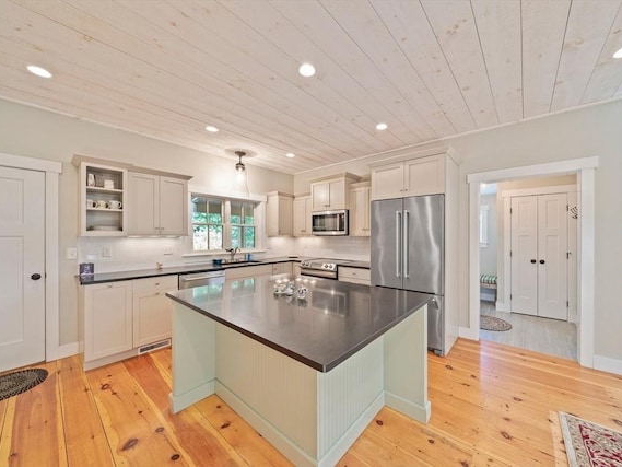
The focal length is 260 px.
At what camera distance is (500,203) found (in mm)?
4560

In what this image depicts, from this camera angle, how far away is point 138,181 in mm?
3327

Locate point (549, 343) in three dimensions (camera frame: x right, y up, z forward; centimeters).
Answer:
(298, -137, 313)

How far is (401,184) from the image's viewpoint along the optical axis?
325cm

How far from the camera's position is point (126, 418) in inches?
79.7

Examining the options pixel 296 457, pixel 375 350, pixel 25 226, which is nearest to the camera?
pixel 296 457

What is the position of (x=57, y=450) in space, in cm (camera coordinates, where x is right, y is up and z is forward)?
(-162, -139, 175)

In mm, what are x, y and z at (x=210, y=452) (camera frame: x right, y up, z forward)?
(-630, -1386, 1689)

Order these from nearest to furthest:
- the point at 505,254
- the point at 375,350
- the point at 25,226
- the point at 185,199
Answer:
1. the point at 375,350
2. the point at 25,226
3. the point at 185,199
4. the point at 505,254

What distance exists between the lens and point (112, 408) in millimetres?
2148

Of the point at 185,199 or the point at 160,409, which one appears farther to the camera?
the point at 185,199

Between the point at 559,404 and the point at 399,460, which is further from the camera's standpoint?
the point at 559,404

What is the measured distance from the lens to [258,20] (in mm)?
1604

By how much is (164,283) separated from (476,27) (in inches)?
148

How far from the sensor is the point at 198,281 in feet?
11.7

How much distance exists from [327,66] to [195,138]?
7.71 feet

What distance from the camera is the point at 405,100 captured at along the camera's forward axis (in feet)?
8.21

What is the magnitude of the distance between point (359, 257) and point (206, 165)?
2.95 metres

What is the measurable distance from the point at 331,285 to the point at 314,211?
8.08 feet

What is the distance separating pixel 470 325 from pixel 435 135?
8.32ft

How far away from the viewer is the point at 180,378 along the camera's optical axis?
2102mm

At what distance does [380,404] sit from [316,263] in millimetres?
2584

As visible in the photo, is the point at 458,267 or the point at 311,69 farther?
the point at 458,267
